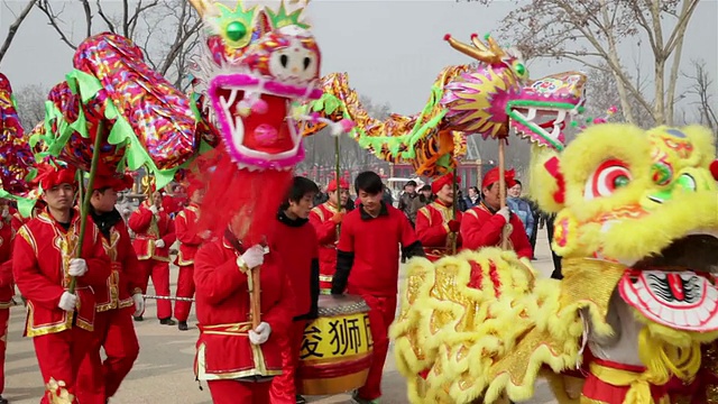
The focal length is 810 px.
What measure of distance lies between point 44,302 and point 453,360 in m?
2.44

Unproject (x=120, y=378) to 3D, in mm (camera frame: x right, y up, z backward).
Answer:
(-1555, -1153, -5254)

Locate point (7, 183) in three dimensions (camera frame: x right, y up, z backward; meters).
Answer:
(-2.96, 0.16, -6.78)

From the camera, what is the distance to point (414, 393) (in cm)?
451

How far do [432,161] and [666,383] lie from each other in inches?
143

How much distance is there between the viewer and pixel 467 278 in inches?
167

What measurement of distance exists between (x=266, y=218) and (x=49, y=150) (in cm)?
204

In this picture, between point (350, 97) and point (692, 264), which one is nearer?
point (692, 264)

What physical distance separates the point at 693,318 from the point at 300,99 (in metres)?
1.75

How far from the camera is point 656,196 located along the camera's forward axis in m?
3.05

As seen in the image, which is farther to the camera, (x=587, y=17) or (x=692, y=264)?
(x=587, y=17)

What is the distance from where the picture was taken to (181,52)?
1892 centimetres

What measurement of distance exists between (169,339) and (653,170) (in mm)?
6506

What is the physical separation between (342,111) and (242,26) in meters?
4.43

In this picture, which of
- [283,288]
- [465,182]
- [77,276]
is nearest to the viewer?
[283,288]

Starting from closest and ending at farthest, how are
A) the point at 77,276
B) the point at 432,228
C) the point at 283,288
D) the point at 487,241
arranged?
the point at 283,288
the point at 77,276
the point at 487,241
the point at 432,228

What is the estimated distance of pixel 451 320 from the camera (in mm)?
4164

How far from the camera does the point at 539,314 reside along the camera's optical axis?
342 centimetres

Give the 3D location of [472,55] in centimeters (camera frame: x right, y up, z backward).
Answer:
(77, 99, -544)

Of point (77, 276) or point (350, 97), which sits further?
point (350, 97)

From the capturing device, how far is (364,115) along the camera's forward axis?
7.71 m

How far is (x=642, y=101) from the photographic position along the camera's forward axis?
1455 cm

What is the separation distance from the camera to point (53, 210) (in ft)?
16.1
